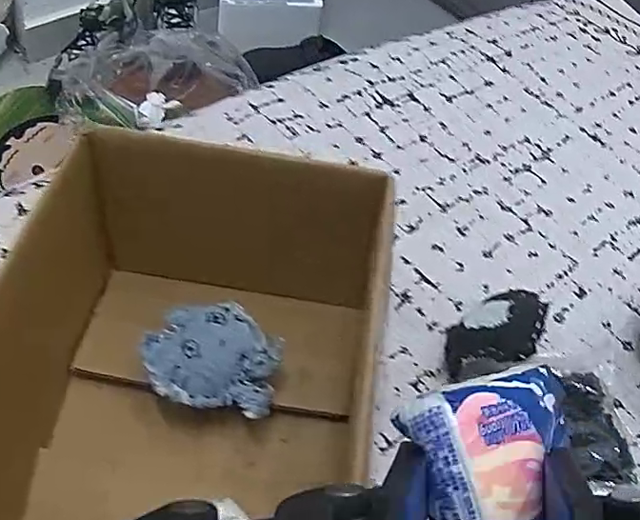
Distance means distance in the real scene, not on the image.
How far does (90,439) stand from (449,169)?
282 millimetres

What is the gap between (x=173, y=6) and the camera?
1.25 meters

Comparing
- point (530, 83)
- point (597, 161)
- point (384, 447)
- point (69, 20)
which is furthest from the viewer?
point (69, 20)

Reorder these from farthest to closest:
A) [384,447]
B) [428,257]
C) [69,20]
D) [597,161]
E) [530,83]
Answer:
[69,20]
[530,83]
[597,161]
[428,257]
[384,447]

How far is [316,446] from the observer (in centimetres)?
32.1

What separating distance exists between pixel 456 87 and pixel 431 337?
0.23 meters

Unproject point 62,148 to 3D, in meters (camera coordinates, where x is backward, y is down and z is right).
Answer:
(-1.129, -0.186, -0.439)

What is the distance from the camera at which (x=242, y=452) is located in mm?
318

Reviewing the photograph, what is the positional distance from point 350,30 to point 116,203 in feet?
4.01

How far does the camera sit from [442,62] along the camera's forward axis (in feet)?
1.76

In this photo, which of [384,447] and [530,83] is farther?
[530,83]

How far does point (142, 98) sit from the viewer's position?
116.0cm

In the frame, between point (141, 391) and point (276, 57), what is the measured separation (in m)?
1.01

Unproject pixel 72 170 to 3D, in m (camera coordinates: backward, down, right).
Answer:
(-0.317, -0.042, -0.117)

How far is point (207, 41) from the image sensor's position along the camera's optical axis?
1145mm

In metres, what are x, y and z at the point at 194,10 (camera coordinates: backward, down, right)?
(-1.285, -0.468, -0.255)

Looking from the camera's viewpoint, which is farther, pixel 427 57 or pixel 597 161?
pixel 427 57

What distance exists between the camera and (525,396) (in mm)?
137

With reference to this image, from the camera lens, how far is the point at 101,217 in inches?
14.11

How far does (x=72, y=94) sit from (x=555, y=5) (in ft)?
2.49

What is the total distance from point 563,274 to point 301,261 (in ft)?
0.53

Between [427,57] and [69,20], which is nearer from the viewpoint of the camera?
[427,57]

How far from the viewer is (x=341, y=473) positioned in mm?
310
